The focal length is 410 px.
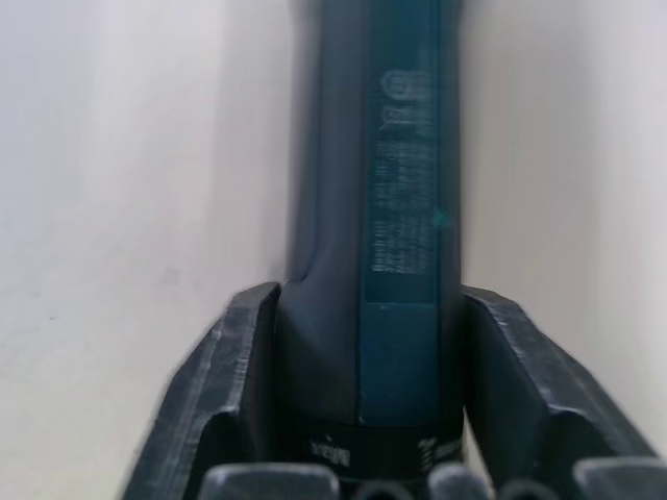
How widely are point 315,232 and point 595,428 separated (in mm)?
53

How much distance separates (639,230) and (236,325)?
0.101 meters

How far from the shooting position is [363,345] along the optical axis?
71 millimetres

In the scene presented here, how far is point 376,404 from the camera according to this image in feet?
0.232

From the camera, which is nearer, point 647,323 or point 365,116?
point 365,116

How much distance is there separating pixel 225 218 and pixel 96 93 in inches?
1.84

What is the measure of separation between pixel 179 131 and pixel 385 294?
0.068m

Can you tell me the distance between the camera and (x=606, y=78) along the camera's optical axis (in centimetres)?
10.6

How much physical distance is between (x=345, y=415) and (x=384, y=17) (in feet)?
0.241

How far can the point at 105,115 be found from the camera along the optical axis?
0.103m

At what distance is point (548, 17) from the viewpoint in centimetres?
10.3

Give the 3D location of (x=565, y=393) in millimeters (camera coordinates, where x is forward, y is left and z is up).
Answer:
(60, -34, -21)

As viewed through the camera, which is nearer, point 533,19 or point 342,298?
point 342,298

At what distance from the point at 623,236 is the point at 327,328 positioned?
3.19 inches

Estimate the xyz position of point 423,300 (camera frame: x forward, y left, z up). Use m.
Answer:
(0.072, -0.015, -0.009)

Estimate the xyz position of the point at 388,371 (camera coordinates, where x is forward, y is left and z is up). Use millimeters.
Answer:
(71, -9, -21)

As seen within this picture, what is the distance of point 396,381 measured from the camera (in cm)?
7.1

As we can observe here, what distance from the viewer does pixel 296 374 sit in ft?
0.250

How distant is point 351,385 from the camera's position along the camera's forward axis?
7.2 cm

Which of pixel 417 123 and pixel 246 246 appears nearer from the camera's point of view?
pixel 417 123

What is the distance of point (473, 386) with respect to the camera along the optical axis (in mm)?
79
